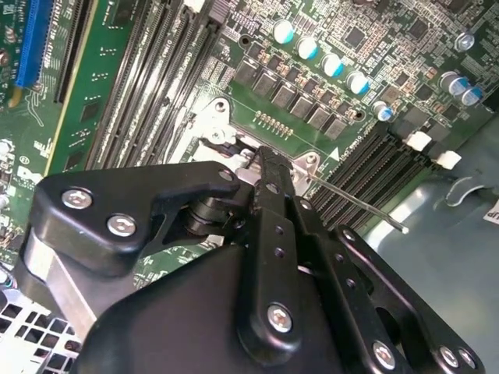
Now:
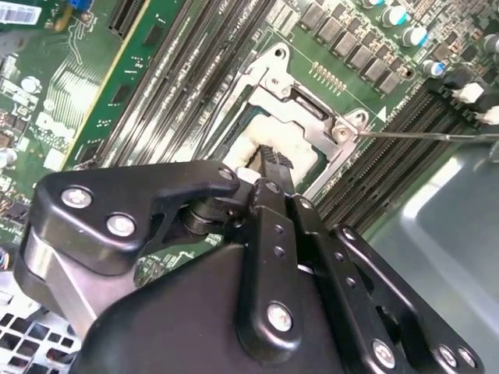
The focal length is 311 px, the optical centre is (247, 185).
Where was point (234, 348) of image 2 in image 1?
on the gripper
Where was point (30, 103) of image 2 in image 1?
[8, 159]
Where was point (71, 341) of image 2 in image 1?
hidden
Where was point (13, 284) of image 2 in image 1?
hidden
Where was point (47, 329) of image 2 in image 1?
[66, 323]
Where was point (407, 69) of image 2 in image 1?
[356, 111]
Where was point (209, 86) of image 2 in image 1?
[157, 140]
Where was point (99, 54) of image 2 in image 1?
[56, 117]
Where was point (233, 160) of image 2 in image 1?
hidden
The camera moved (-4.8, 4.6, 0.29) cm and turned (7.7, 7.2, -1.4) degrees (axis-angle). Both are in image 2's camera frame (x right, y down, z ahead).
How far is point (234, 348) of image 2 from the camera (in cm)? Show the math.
Match in image 1: it moves with the camera, so can't triangulate
Depth ≈ 5.9 cm
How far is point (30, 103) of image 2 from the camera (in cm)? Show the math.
Match in image 1: (8, 159)
Lens distortion: small
Corrected for the turn = (8, 159) rotated by (-7.7, -7.2, 1.4) degrees = (-60, 193)
Shift in x = -60 - 30 = -90 px
Pixels from centre = -60 - 247 = -307 px
Depth = (focal length * move right - pixels from centre * move ahead) / shift = (311 * (-4.8) - (-307) * 0.29) / (-90) = (-1492.8 - (-89.03)) / (-90) = -1403.77 / (-90) = 15.6 cm
